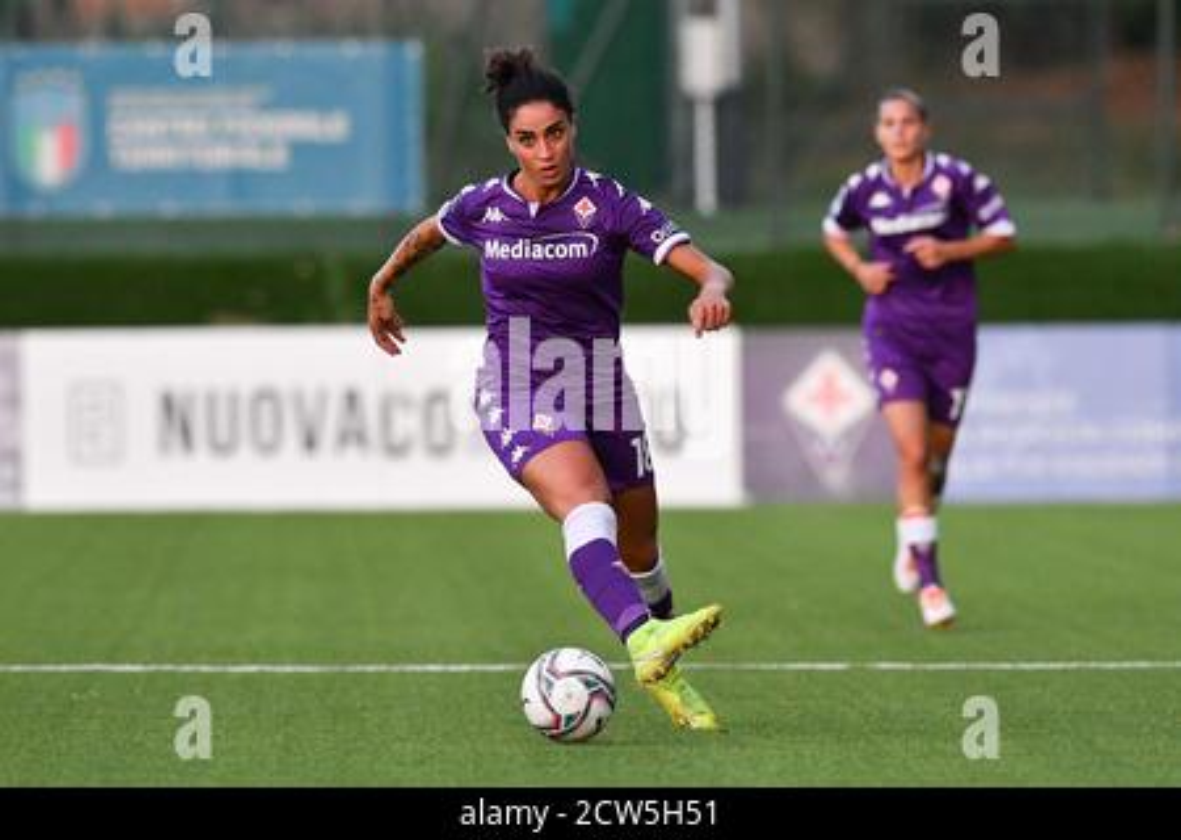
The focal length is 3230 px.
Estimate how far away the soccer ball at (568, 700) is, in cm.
984.8
